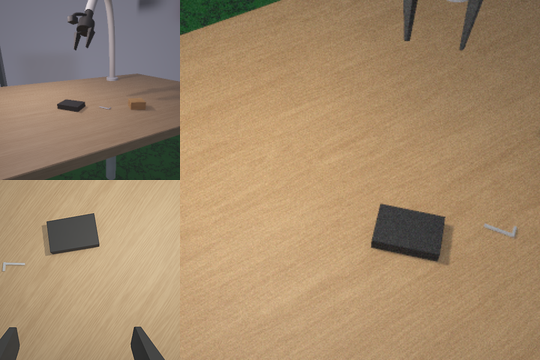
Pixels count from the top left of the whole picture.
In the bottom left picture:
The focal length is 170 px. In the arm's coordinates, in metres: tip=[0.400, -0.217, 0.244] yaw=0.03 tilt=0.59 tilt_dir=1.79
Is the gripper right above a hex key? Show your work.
Hex key: at (12, 264)
Going straight down, the gripper lands at: (91, 299)
Error right in the image: about -0.157 m
Error up in the image: about 0.065 m
Image right, in the arm's axes = (cos(yaw), sin(yaw)) = (cos(0.03), sin(0.03)) = (1.000, 0.030)
Image up, in the arm's axes = (-sin(yaw), cos(yaw)) = (-0.030, 1.000)
Move = error right * image right + error up * image up = -0.157 * (1.000, 0.030) + 0.065 * (-0.030, 1.000) = (-0.159, 0.060) m
Goal = tip + move = (0.400, -0.217) + (-0.159, 0.060) = (0.241, -0.157) m
Length of the move = sqrt((-0.159)^2 + 0.060^2) = 0.170 m
Lined up (within 0.02 m)? 0.170 >= 0.02, so no
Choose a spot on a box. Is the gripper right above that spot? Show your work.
Box: at (73, 233)
Going straight down, the gripper lands at: (91, 299)
Error right in the image: about -0.034 m
Error up in the image: about 0.120 m
Image right, in the arm's axes = (cos(yaw), sin(yaw)) = (cos(0.03), sin(0.03)) = (1.000, 0.030)
Image up, in the arm's axes = (-sin(yaw), cos(yaw)) = (-0.030, 1.000)
Move = error right * image right + error up * image up = -0.034 * (1.000, 0.030) + 0.120 * (-0.030, 1.000) = (-0.038, 0.119) m
Goal = tip + move = (0.400, -0.217) + (-0.038, 0.119) = (0.362, -0.098) m
Length of the move = sqrt((-0.038)^2 + 0.119^2) = 0.125 m
Lined up (within 0.02 m)? 0.125 >= 0.02, so no
